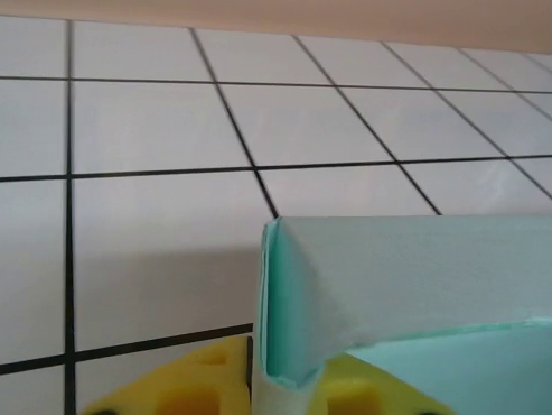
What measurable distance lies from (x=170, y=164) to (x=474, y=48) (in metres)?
0.467

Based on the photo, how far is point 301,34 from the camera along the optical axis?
0.457m

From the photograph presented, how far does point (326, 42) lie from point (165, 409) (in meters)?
0.411

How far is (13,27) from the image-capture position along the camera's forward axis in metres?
0.319

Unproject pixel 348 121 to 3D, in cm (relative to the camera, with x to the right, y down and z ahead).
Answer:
(5.2, -6.2, 32.1)

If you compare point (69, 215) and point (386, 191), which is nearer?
point (69, 215)

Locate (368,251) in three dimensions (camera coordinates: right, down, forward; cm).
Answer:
(2.1, 1.0, 10.4)

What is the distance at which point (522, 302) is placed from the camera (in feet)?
0.300

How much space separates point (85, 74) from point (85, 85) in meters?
0.014

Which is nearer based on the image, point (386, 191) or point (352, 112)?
point (386, 191)

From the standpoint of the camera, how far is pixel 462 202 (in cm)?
27.6

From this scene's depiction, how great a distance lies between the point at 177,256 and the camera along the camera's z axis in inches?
7.76

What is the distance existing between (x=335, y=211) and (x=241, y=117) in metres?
0.097

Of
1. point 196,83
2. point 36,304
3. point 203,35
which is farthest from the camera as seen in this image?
point 203,35

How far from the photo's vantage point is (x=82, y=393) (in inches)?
5.75

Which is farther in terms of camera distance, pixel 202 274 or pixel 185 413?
pixel 202 274

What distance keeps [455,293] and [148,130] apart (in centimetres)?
21.4

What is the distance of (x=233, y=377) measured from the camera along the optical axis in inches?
2.91

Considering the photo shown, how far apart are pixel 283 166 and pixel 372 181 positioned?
0.055 metres

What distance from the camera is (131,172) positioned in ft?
0.760

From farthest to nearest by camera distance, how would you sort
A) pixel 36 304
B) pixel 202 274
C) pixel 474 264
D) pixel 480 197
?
pixel 480 197 > pixel 202 274 > pixel 36 304 > pixel 474 264

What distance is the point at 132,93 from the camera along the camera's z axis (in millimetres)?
287

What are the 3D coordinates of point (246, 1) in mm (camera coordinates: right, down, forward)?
(-28, -199, 422)
